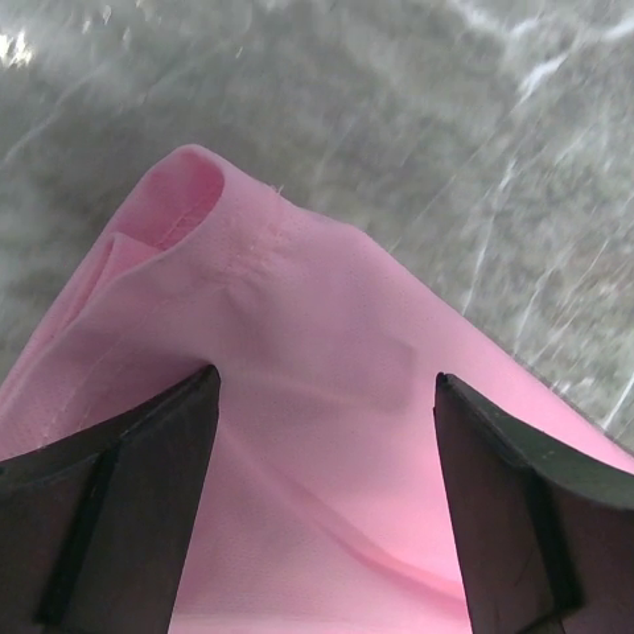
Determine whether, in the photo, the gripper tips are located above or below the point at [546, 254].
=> below
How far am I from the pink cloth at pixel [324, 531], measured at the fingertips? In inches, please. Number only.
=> 2.7
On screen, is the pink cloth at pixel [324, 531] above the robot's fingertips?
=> no
